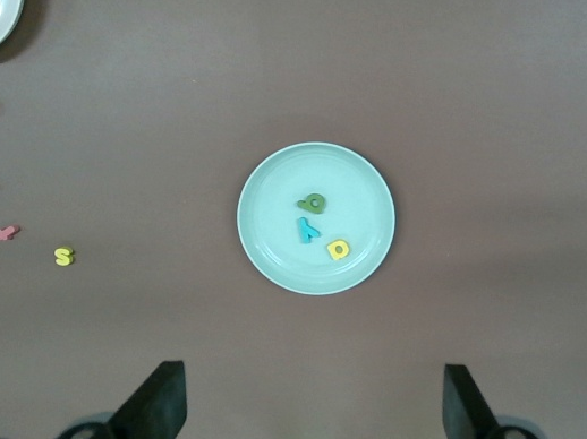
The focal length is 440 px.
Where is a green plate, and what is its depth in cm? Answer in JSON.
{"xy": [266, 248], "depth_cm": 58.0}
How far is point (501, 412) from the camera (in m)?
0.643
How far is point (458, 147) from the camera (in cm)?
55.4
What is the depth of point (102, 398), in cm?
64.5
